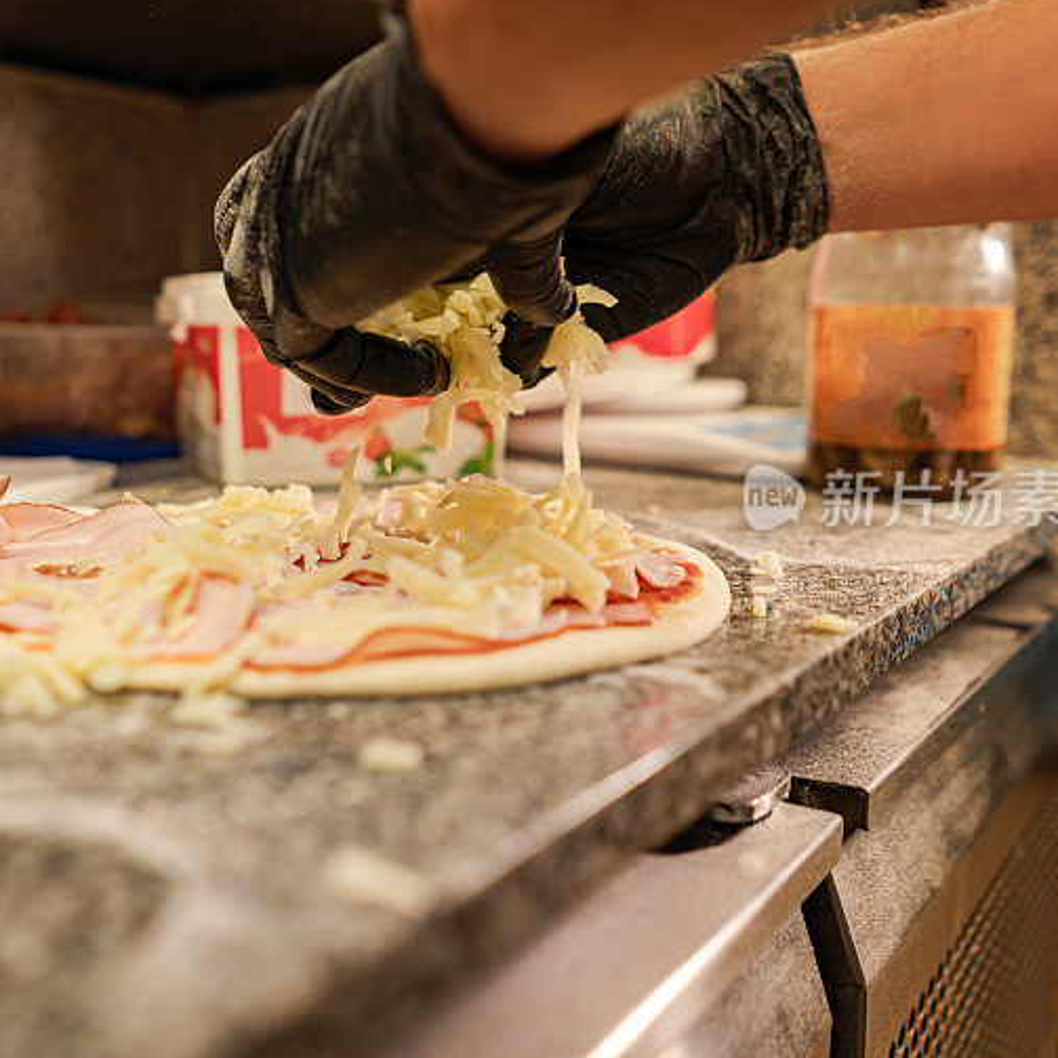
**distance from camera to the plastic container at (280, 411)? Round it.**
approximately 79 cm

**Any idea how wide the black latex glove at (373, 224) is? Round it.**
approximately 10 cm

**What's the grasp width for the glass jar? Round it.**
approximately 11 cm

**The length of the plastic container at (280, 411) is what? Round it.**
approximately 21 cm

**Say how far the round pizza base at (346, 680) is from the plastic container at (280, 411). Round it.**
approximately 37 cm

